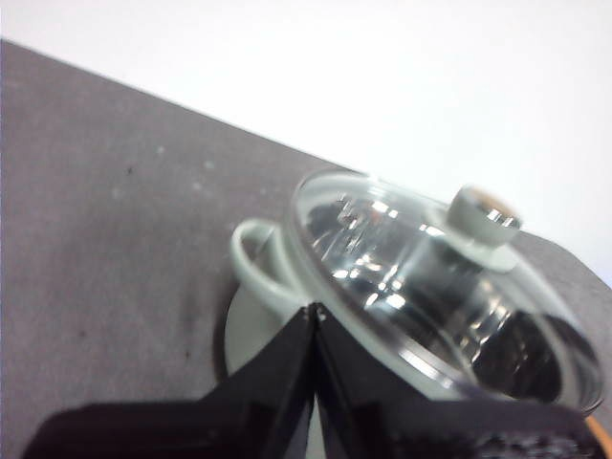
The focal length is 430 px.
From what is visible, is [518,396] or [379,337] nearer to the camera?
[379,337]

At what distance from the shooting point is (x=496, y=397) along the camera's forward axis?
210 millimetres

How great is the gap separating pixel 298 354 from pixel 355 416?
0.03 m

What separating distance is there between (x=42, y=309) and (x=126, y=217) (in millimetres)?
141

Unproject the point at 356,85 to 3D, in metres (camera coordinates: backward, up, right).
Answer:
(-0.779, 0.259, 0.077)

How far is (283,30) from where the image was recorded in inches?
27.59

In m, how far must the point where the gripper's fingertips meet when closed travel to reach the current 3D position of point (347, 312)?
0.09

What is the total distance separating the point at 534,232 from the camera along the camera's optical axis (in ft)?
3.57

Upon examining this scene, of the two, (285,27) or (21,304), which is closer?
(21,304)

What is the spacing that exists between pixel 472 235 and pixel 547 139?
777 millimetres

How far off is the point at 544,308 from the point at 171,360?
0.982 ft

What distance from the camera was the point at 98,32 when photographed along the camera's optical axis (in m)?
0.65

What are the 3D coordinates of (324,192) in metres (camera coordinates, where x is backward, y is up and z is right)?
(-0.330, 0.029, 0.009)

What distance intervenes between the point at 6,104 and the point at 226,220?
27.8 centimetres

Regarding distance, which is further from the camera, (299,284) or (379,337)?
(299,284)

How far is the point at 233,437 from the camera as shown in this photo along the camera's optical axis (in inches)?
2.06

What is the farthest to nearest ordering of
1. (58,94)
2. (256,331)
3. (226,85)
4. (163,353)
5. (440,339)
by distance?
(226,85), (58,94), (440,339), (163,353), (256,331)

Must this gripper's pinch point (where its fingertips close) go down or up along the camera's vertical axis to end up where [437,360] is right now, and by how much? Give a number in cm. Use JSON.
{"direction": "down", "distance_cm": 3.7}

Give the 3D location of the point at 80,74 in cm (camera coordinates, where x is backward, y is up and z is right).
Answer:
(-65.1, 23.3, -34.7)

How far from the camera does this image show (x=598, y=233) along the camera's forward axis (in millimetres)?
1132

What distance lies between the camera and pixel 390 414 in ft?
0.18

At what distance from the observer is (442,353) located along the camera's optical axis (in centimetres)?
36.4

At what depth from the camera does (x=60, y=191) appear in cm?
41.1

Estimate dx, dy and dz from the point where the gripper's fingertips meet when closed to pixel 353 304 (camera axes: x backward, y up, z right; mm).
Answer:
(-91, -11, 21)

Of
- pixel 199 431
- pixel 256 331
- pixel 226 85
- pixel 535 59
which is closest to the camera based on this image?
pixel 199 431

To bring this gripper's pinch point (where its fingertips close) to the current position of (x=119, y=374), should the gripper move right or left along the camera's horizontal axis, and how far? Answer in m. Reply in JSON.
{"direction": "left", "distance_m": 0.128}

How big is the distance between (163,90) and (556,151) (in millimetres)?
809
